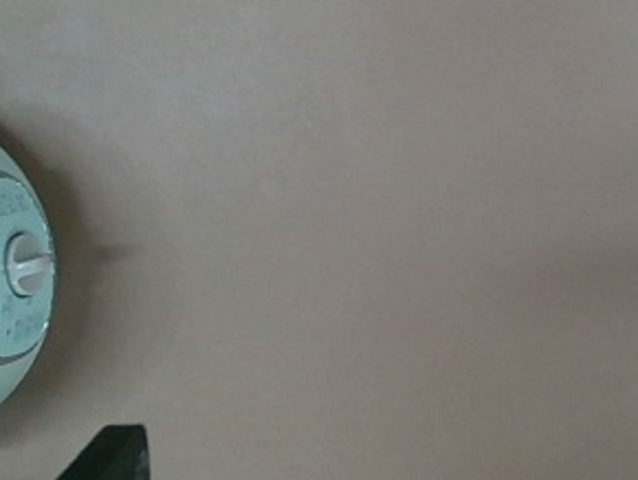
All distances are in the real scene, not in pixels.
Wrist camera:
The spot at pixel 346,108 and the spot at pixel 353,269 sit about 11.8cm from each other.
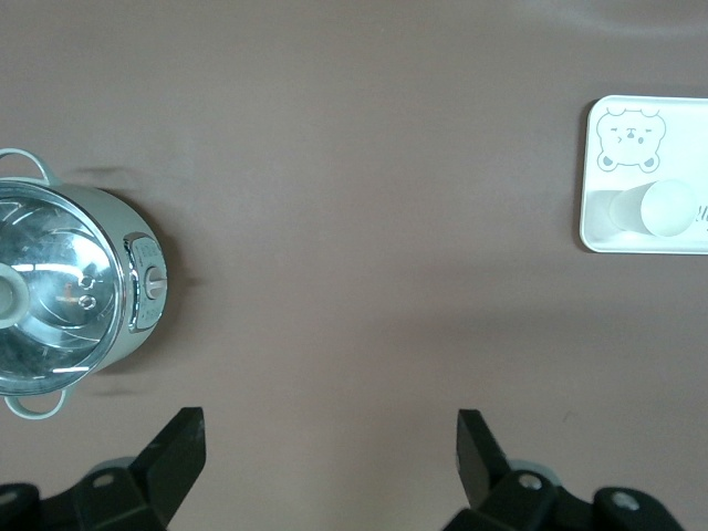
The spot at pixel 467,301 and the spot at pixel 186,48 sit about 52.8cm from each other.
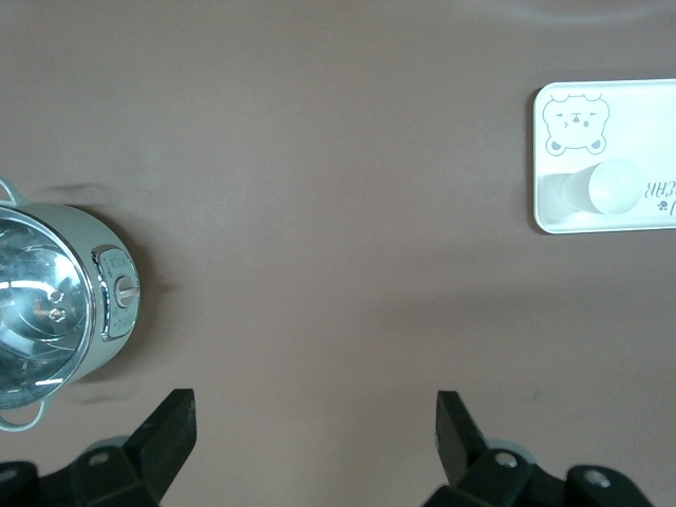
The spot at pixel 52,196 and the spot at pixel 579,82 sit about 79.3cm from each other.
